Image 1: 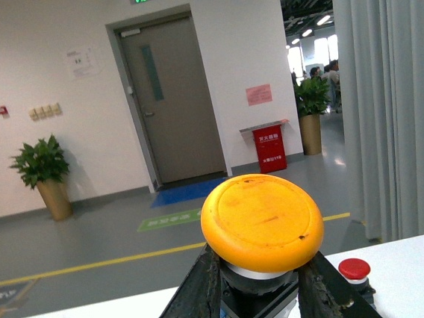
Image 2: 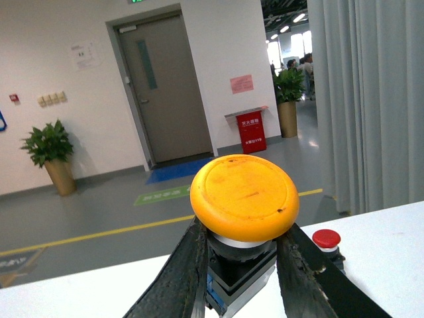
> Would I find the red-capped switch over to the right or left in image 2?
Right.
